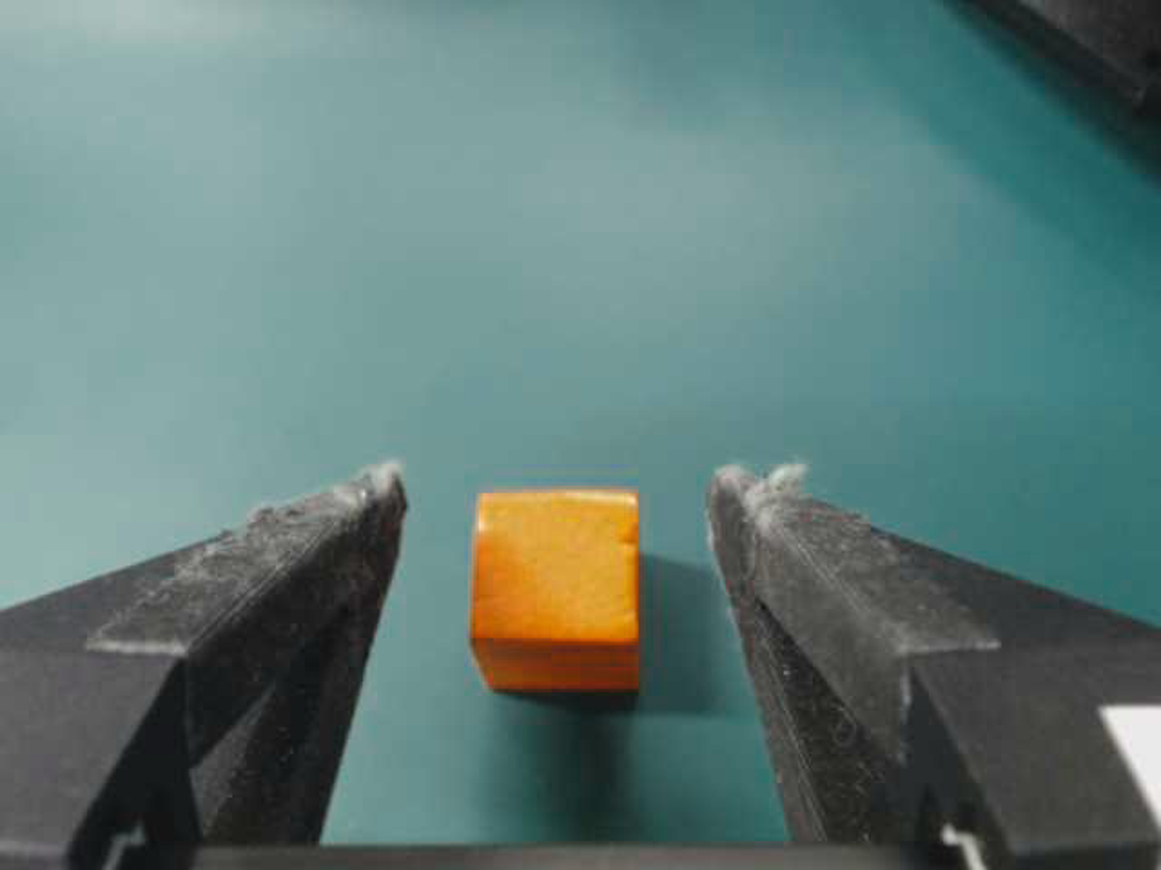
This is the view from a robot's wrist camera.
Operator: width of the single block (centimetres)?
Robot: 2.3 centimeters
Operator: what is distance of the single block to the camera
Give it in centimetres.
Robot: 15.9 centimeters
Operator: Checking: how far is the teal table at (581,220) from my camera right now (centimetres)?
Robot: 22.7 centimeters
